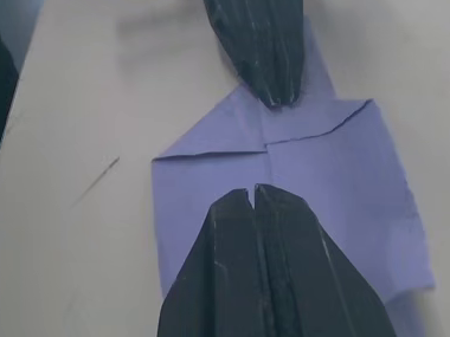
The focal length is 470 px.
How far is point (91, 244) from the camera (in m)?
0.147
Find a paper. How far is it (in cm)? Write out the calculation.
Location: (326, 149)
Edge pixels: (171, 145), (411, 195)
Size in the image = √((411 - 171)² + (195 - 145)²) = 245 px
Physical size ≈ 8.1 cm
Depth = focal length · physical size / size in the image = 470 · 8.1 / 245 = 15.5 cm
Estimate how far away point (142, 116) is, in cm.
17.8
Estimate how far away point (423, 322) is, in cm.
12.3
